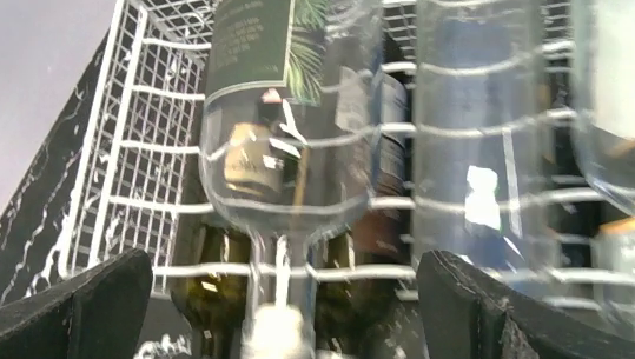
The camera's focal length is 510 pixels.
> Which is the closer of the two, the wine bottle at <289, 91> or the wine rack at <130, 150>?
the wine bottle
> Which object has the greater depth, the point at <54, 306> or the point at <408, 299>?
the point at <408, 299>
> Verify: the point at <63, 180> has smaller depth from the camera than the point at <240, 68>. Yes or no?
no
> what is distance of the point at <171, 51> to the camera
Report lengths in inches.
approximately 16 in
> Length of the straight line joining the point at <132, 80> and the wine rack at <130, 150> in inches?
approximately 2 in
